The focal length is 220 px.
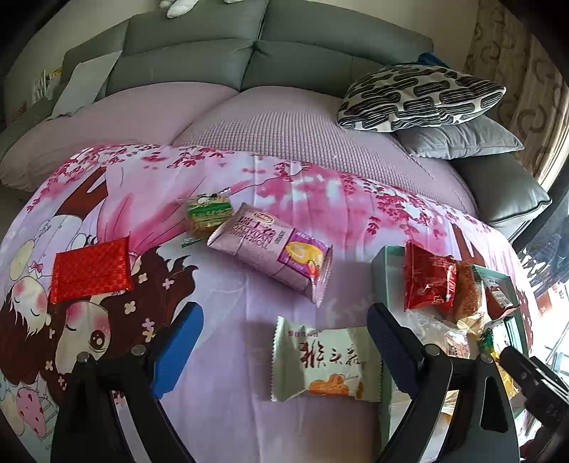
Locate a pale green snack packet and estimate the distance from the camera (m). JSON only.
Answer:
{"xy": [324, 367], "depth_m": 0.137}

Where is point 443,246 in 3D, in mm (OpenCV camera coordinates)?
(236, 1, 259)

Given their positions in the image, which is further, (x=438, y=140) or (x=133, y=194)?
(x=438, y=140)

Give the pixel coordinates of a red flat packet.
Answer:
(91, 271)

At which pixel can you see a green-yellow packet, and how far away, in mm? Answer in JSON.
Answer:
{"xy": [208, 214], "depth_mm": 209}

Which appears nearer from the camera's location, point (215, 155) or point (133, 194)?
point (133, 194)

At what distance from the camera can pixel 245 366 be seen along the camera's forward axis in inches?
5.78

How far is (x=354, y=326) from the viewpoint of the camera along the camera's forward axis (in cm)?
17.8

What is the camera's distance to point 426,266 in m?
0.18

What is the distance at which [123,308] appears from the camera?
5.99 inches

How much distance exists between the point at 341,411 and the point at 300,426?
34mm

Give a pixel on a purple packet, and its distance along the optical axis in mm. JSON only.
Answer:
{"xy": [274, 253], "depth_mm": 173}

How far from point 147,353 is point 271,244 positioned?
12.4cm

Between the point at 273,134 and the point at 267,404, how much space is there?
40.0 centimetres

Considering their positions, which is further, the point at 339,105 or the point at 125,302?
the point at 339,105

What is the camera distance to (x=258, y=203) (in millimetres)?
250

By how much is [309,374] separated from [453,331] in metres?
0.14

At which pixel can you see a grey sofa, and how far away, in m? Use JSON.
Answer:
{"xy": [270, 61], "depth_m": 0.624}

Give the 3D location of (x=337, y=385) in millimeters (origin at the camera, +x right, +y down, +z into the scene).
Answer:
(38, 100, 130)

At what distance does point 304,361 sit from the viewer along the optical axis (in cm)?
13.8

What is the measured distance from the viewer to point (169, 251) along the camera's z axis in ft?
0.64

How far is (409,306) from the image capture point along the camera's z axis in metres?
0.18
